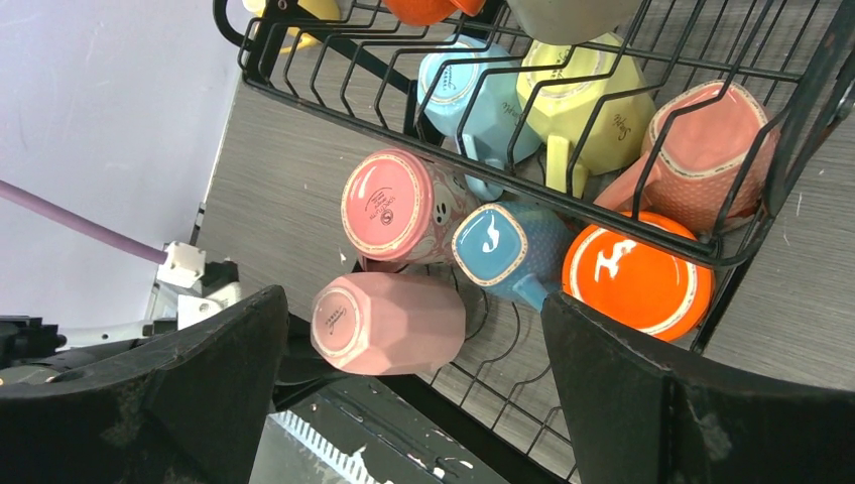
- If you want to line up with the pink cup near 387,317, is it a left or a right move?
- Left
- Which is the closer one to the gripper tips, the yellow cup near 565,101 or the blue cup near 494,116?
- The yellow cup
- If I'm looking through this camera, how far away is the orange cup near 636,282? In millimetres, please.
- Around 256 mm
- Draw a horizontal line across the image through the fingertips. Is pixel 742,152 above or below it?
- Above
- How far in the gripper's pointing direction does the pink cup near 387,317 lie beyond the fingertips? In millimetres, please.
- Around 84 mm
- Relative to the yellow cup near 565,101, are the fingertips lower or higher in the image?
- Lower
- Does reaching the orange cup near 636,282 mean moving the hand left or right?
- Right
